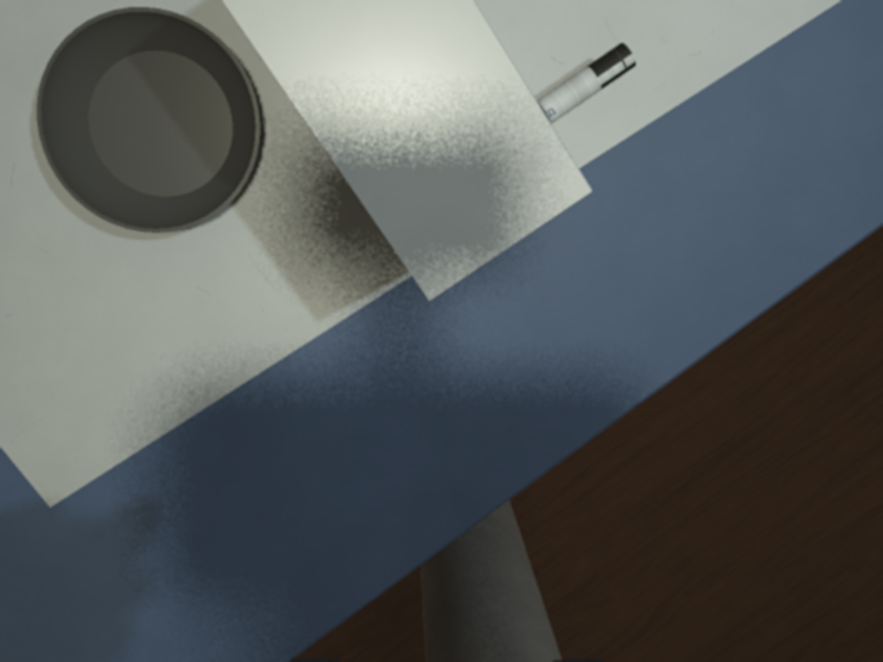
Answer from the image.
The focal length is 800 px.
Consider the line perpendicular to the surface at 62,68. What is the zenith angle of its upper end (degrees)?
57°.
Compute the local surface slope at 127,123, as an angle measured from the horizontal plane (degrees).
0°.
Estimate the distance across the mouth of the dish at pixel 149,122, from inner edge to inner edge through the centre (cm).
7.9 centimetres.
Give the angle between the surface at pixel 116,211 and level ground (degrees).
56°.
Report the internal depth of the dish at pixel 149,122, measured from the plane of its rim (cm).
1.5 centimetres.
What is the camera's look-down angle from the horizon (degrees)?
78°.
